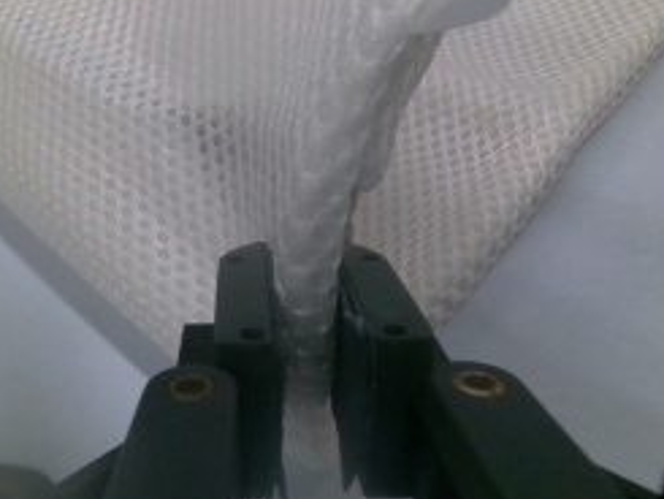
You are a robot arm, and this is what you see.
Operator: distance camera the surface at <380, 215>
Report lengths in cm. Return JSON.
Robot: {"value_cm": 14.8}
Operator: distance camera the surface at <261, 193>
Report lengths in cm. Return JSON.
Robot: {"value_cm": 13.8}
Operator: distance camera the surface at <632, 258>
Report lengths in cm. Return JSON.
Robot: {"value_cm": 15.2}
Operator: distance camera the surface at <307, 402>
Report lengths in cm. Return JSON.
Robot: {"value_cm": 9.6}
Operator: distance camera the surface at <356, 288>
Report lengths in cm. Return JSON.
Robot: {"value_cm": 8.7}
